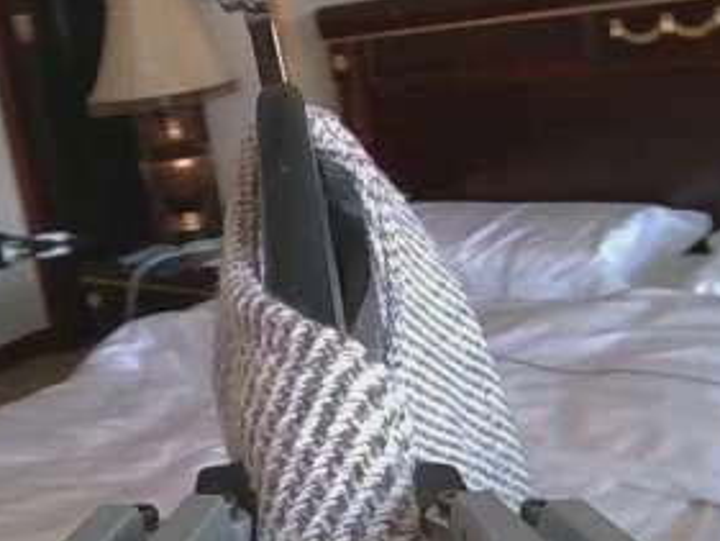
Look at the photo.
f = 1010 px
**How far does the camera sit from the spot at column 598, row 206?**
2.29 m

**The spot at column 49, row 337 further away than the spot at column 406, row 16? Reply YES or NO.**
YES

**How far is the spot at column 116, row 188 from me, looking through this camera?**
4.06 m

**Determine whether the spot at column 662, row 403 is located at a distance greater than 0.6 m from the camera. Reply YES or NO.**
YES

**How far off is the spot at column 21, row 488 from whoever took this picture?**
1.48 m

